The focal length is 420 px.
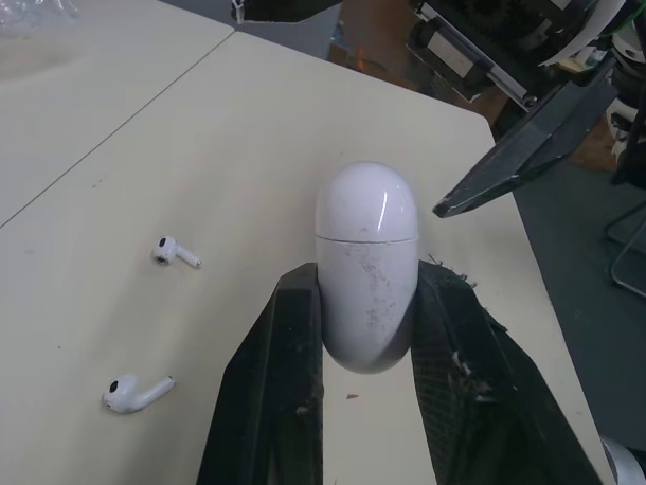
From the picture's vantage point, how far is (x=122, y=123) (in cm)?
36.3

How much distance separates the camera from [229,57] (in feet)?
1.768

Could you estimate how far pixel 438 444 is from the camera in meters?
0.069

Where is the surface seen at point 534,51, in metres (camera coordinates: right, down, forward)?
(0.066, -0.059, 0.126)

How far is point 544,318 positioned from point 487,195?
26.8 centimetres

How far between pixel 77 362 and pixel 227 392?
0.176m

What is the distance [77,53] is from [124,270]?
1.022 ft

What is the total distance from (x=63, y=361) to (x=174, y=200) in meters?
0.139

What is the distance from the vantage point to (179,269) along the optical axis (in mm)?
261

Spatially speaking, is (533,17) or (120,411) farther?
(120,411)

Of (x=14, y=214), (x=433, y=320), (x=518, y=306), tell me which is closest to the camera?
(x=433, y=320)

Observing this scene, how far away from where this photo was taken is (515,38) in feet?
0.424

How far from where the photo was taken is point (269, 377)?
2.51 inches

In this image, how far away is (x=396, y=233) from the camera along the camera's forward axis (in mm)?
79

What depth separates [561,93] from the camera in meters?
0.120

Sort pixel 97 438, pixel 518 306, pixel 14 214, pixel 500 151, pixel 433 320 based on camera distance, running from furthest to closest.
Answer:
pixel 518 306
pixel 14 214
pixel 97 438
pixel 500 151
pixel 433 320

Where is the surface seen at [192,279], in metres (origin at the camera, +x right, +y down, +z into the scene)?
(-0.081, 0.023, 0.258)

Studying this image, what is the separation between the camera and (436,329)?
0.070 m

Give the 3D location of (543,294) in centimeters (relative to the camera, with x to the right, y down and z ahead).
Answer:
(18.6, 4.4, 34.4)

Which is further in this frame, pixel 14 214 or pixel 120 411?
pixel 14 214

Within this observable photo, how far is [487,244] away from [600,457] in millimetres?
180

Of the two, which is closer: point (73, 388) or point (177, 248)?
point (73, 388)
